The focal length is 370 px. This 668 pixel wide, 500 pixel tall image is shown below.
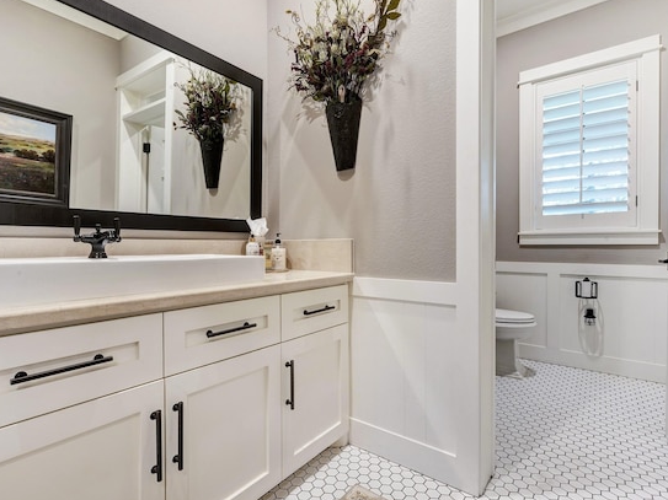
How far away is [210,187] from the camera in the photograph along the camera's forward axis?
1765 mm

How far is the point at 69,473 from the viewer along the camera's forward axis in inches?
32.2

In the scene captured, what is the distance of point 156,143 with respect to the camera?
1.53 m

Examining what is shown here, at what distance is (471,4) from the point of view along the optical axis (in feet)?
4.48

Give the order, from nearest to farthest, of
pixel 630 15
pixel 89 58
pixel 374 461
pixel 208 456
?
pixel 208 456 < pixel 89 58 < pixel 374 461 < pixel 630 15

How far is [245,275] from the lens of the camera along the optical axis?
1.32 meters

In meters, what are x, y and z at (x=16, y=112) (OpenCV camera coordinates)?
(-1.03, -0.44, 1.14)

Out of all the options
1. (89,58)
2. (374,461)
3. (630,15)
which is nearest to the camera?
(89,58)

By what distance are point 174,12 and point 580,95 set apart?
9.10 ft

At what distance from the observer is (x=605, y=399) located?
228cm

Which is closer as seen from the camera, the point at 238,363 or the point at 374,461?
the point at 238,363

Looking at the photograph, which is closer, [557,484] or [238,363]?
[238,363]

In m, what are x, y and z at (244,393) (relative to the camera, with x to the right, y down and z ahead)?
(-0.30, 0.47, 1.21)

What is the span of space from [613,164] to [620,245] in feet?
1.88

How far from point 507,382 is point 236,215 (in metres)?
2.07

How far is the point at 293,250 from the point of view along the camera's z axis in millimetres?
1911

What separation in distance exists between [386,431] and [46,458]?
1.25 meters

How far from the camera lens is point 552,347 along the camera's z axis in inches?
115

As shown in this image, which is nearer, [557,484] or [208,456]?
[208,456]

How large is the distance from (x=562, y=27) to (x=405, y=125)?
7.40 ft

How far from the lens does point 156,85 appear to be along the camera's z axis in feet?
5.00

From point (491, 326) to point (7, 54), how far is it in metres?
1.93

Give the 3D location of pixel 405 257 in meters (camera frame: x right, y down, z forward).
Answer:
(0.30, 0.03, 1.57)
